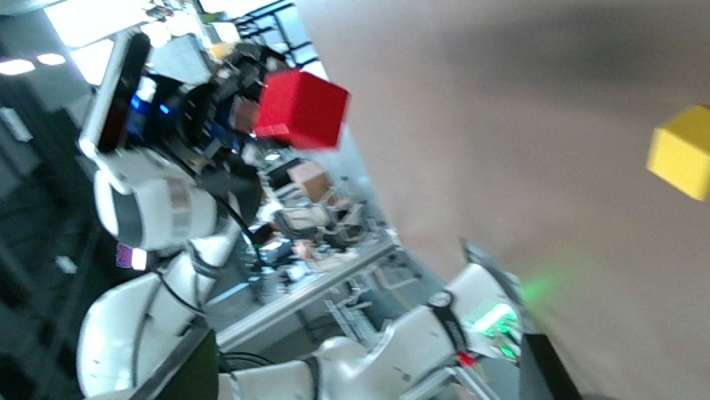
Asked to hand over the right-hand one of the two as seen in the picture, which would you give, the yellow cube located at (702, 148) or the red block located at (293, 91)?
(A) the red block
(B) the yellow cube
B
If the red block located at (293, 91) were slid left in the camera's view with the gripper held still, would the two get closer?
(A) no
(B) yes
A
